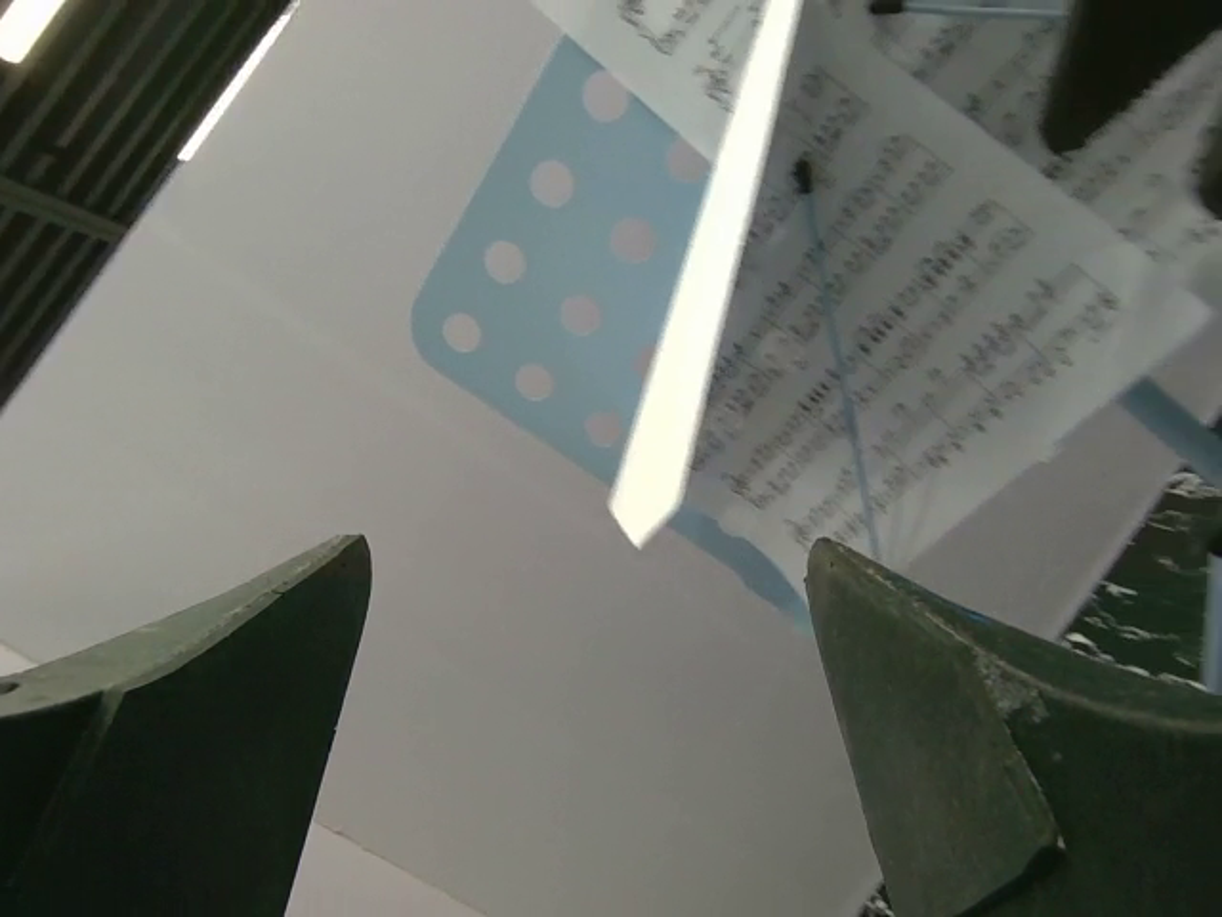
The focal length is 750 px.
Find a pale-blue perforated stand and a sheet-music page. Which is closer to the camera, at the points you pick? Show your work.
Pale-blue perforated stand: at (545, 297), depth ≈ 35.1 cm
Sheet-music page: at (999, 314), depth ≈ 30.6 cm
Depths: 30.6 < 35.1
Closer: sheet-music page
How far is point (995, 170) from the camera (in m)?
0.29
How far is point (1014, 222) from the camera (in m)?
0.30
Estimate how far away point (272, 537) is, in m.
0.70
